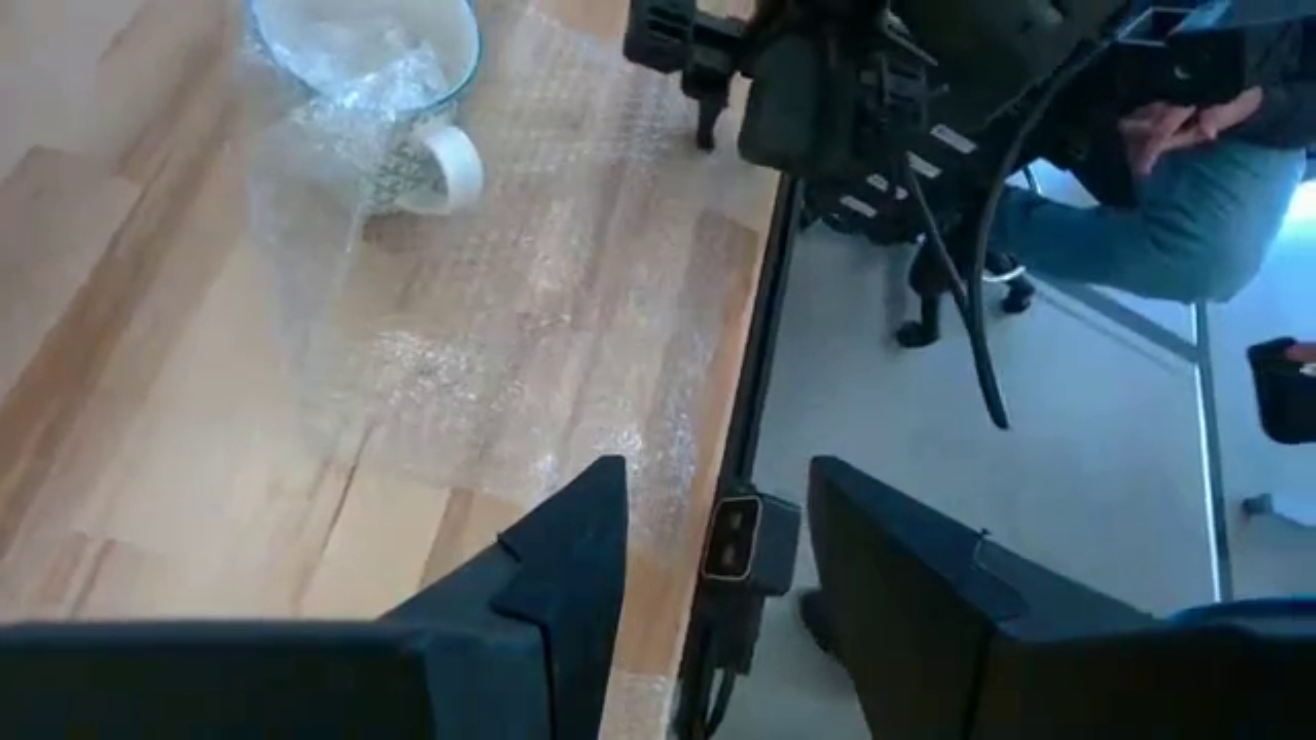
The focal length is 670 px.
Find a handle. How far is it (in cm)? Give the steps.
Position in the image: (445, 140)
Edges: (436, 215), (456, 127)
Size in pixels = sqrt((456 - 436)^2 + (215 - 127)^2) = 90 px
True size ≈ 4.9 cm
Depth = focal length * true size / size in pixels = 670 * 4.9 / 90 = 36.5 cm
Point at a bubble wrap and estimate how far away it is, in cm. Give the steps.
Position in the image: (504, 327)
Edges: (252, 215), (724, 307)
Size in pixels = sqrt((724 - 252)^2 + (307 - 215)^2) = 481 px
True size ≈ 25.8 cm
Depth = focal length * true size / size in pixels = 670 * 25.8 / 481 = 35.9 cm
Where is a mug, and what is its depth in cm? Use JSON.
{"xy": [381, 54], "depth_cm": 37.0}
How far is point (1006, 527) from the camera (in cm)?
147.2
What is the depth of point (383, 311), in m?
0.333
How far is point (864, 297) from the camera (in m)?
1.509
